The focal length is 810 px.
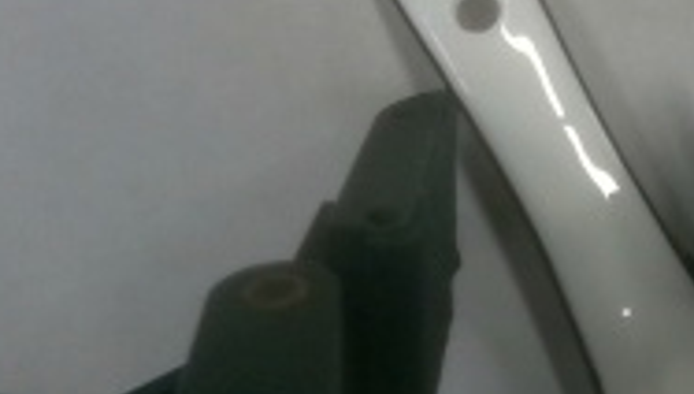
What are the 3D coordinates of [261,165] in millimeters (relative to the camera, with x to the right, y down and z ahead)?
(-11, -5, 116)

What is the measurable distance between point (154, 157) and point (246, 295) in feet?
0.175

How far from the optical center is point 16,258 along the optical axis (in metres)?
0.122

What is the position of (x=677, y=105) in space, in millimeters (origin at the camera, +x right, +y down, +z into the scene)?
(46, -12, 107)

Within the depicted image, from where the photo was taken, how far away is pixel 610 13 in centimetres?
10.7

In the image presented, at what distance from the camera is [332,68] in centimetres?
11.4

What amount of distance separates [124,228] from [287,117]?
0.027 meters

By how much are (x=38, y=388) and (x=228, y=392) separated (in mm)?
71

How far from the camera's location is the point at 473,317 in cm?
11.3

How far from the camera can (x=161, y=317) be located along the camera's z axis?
119 mm

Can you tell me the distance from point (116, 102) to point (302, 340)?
65 millimetres

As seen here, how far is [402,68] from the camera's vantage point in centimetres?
11.2

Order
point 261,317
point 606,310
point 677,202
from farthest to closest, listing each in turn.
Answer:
1. point 677,202
2. point 606,310
3. point 261,317

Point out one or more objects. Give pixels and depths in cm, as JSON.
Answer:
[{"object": "white spoon", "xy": [539, 102], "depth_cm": 9.8}]

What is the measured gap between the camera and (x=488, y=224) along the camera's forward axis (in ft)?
0.359

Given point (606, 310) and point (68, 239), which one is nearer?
point (606, 310)

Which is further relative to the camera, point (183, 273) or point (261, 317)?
point (183, 273)

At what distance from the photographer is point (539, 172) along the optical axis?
0.324 ft
